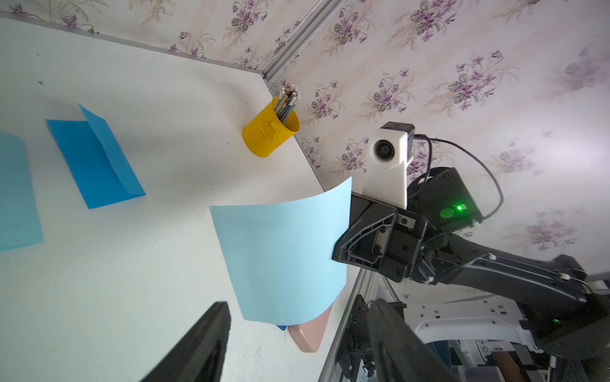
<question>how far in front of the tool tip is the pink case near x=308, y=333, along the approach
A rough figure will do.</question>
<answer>19 cm</answer>
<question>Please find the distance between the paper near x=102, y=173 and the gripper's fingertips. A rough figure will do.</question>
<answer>35 cm</answer>
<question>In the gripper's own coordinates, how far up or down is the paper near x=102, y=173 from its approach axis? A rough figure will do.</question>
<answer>3 cm down</answer>
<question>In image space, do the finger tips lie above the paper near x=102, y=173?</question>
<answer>no</answer>
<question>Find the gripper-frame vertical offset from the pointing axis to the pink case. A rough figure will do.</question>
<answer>33 cm down</answer>
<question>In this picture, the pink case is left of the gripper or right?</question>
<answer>right</answer>
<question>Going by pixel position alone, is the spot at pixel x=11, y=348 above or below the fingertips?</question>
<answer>below</answer>
